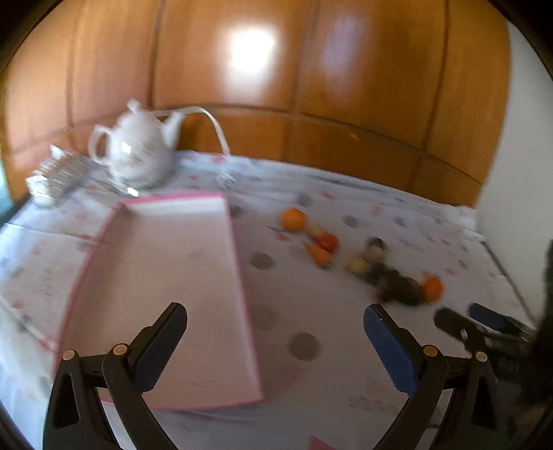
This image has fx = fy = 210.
- Tell which is farther away: the pink-rimmed tray at <166, 294> or the red fruit at <327, 242>.
- the red fruit
- The orange at <294, 218> or pixel <290, 398>, which one's closer?
- pixel <290, 398>
- The white teapot at <137, 149> — depth?
- 0.320 m
